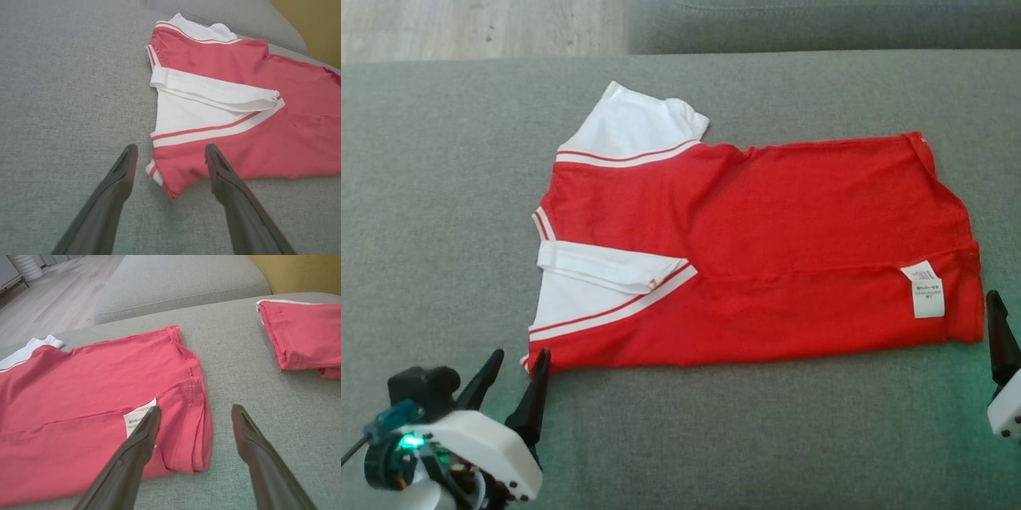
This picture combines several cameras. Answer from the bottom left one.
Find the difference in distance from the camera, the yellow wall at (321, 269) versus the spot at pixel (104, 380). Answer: I'd say 12.7 centimeters.
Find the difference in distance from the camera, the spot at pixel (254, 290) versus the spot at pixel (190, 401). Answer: I'd say 30.1 centimeters.
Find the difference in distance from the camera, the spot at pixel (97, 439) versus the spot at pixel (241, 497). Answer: I'd say 6.2 centimeters.
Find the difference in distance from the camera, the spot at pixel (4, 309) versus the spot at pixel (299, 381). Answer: I'd say 196.8 centimeters.
